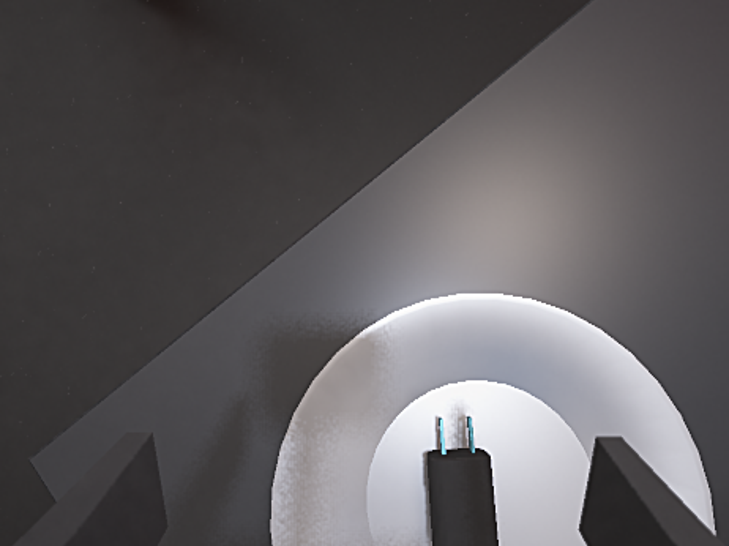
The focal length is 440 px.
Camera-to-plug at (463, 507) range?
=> 18 cm
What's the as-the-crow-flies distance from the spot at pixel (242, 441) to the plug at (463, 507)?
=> 11 cm
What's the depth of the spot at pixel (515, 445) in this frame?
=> 20 cm
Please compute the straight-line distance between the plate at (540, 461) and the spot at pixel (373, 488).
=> 8 cm
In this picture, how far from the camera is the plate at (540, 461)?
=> 20 cm
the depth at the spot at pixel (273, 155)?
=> 114 cm
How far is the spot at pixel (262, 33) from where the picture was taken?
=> 121 cm
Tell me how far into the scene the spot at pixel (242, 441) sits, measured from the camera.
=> 21 cm
